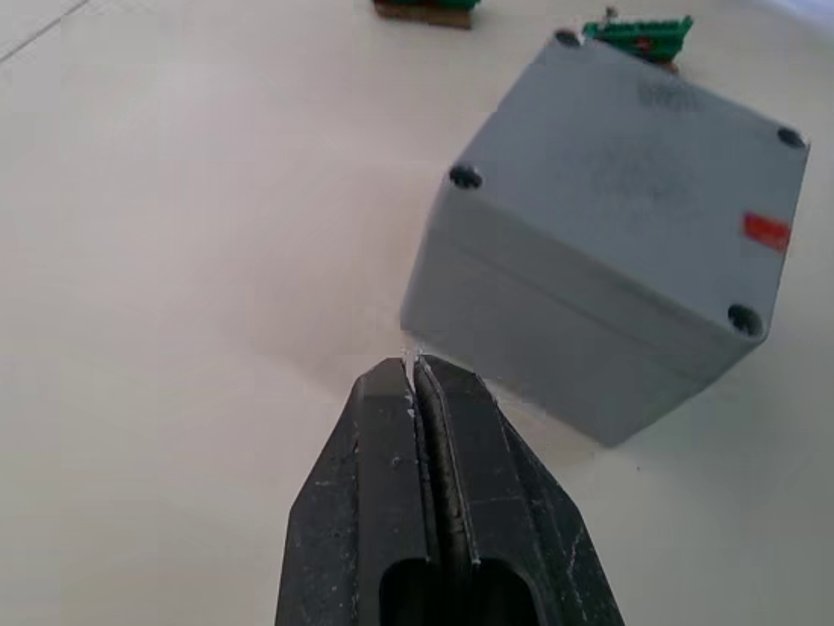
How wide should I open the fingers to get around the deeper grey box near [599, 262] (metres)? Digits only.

0.069

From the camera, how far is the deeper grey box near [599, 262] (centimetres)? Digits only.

11.8

